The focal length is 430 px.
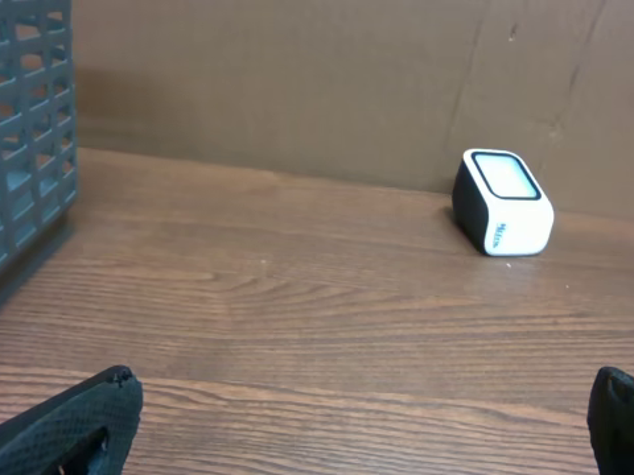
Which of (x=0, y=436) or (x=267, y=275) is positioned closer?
(x=0, y=436)

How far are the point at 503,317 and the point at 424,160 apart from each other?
0.939 ft

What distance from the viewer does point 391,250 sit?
47.0 cm

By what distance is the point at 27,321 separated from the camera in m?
0.33

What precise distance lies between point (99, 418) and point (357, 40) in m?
0.54

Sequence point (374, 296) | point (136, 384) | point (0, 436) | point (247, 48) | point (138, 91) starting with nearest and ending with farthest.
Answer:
point (0, 436)
point (136, 384)
point (374, 296)
point (247, 48)
point (138, 91)

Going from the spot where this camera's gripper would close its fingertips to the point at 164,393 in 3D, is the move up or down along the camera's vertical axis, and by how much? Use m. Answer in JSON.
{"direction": "down", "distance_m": 0.068}

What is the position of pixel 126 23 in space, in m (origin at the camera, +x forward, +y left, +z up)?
(0.551, 0.233, 0.265)

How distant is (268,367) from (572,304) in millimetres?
315

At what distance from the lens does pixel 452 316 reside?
0.38 m

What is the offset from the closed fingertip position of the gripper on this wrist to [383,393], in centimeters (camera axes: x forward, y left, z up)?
(20.7, -3.9, -7.8)

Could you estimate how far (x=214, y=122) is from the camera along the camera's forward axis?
603 millimetres

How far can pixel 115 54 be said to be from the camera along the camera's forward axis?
571 millimetres

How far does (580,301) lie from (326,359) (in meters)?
0.28

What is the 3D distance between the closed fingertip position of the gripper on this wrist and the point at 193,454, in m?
0.20

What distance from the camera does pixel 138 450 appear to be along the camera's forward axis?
0.26 meters

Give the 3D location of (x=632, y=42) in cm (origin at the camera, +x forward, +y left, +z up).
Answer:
(50.4, -40.0, 24.8)

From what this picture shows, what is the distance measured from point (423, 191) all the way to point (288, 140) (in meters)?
0.21

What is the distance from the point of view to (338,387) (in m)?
0.30

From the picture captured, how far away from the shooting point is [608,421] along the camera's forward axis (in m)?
0.08

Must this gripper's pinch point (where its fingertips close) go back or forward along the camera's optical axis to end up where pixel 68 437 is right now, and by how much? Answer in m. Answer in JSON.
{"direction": "back", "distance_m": 0.020}

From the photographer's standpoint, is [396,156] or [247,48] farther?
[396,156]

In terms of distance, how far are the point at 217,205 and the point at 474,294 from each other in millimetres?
307

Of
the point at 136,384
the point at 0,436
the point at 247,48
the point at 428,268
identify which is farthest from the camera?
the point at 247,48

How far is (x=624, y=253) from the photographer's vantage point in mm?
522

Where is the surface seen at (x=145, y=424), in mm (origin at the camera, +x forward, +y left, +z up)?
(269, 103, -113)

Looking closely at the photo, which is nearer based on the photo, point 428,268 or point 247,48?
point 428,268
